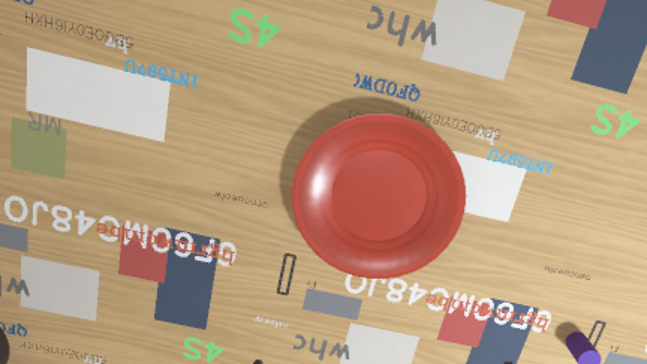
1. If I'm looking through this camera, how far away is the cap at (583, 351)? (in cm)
Around 37.5cm.
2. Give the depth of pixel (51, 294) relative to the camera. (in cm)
Around 44.5cm.
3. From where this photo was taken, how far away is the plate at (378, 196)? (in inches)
Around 14.8in.
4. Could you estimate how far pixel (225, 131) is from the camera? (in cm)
Around 37.9cm.
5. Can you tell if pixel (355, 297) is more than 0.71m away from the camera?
No.
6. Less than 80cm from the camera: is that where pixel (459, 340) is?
Yes.
